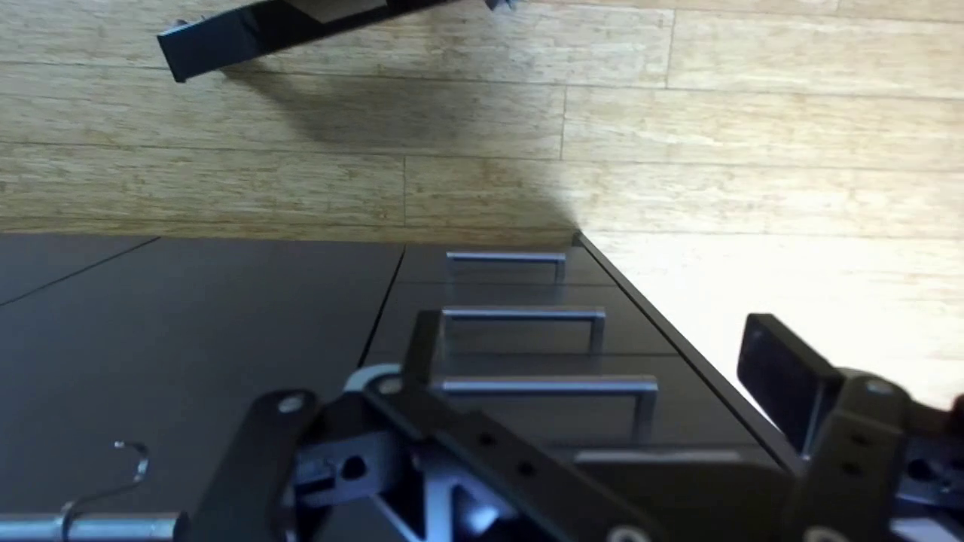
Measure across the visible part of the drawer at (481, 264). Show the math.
Physical size: about 31.7 cm
Edges: (402, 263), (600, 266)
Apparent size = sqrt((600 - 402)^2 + (266 - 263)^2) = 198 px
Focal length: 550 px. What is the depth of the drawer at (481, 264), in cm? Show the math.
Depth = focal length * physical size / apparent size = 550 * 31.7 / 198 = 88.1 cm
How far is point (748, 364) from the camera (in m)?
0.156
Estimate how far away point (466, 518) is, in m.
0.103
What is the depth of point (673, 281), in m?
1.158
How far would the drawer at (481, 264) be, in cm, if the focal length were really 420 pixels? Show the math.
Depth = focal length * physical size / apparent size = 420 * 31.7 / 198 = 67.2 cm
